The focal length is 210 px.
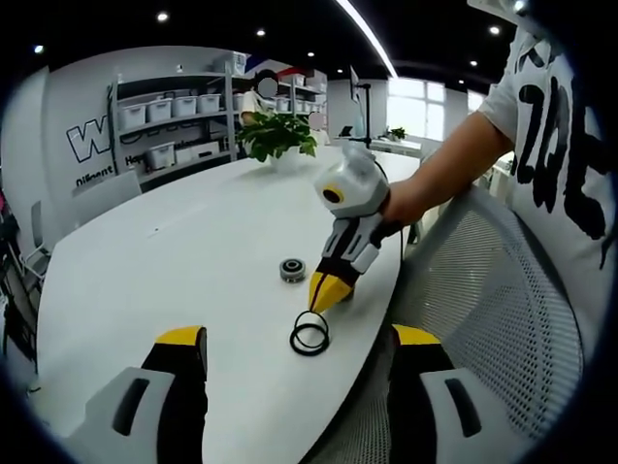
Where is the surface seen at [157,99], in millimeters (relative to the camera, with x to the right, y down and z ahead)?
(-1648, -1469, 1429)

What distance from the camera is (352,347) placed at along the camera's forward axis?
21.6 centimetres

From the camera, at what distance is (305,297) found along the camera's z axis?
0.947ft

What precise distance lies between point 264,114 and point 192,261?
815 millimetres

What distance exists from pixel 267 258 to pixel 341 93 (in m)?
5.774

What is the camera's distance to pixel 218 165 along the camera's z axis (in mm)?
2707

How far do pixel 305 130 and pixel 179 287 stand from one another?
0.811m

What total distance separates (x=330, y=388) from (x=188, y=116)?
250.2cm

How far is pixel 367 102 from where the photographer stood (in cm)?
177.6

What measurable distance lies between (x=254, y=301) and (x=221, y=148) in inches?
113.66

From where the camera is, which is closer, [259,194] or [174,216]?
[174,216]

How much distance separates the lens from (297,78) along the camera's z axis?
10.059 ft

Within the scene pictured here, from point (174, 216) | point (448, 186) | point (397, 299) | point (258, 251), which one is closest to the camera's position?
point (448, 186)

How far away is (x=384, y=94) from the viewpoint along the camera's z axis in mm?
4264

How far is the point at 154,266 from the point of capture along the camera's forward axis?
335 millimetres

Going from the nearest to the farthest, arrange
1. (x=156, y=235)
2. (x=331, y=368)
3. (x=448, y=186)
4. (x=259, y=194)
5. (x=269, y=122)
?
(x=331, y=368) → (x=448, y=186) → (x=156, y=235) → (x=259, y=194) → (x=269, y=122)

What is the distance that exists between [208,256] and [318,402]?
1.069ft

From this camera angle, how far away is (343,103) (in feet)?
15.405

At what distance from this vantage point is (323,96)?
3.997m

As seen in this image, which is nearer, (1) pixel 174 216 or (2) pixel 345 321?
(2) pixel 345 321

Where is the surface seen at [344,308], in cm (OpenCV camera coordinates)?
(5.1, 10.6, 27.1)

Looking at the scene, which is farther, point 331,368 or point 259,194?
point 259,194

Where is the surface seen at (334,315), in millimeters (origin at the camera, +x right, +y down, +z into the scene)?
(34, 113, 260)
